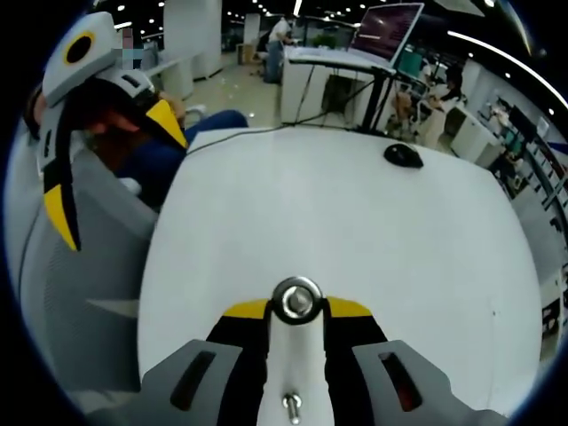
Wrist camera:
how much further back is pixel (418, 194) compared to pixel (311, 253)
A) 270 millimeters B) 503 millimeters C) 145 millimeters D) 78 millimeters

D

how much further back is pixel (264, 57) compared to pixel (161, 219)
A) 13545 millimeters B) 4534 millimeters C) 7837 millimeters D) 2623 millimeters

D

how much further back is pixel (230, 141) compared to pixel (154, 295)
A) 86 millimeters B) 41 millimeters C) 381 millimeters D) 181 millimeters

D

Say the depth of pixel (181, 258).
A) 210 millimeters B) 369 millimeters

A

